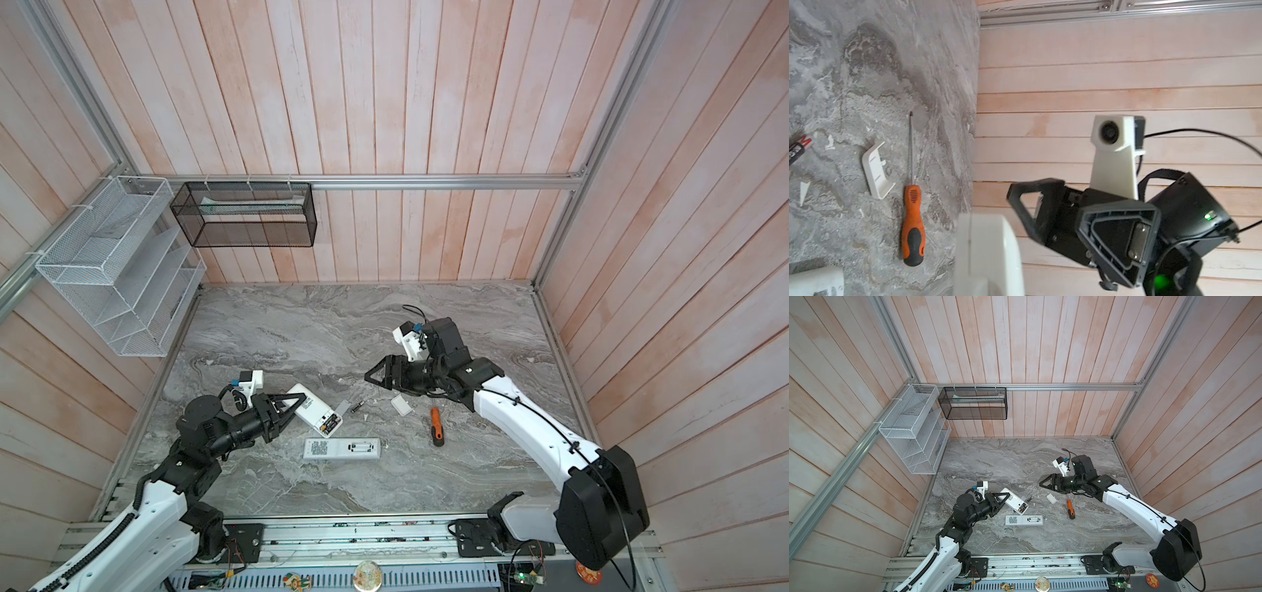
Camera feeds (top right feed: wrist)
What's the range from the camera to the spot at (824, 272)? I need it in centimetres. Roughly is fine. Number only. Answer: 23
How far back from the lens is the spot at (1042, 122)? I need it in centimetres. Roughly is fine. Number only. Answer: 86
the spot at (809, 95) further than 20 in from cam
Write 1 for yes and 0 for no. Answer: 0
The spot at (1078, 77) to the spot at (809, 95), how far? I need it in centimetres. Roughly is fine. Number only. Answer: 72
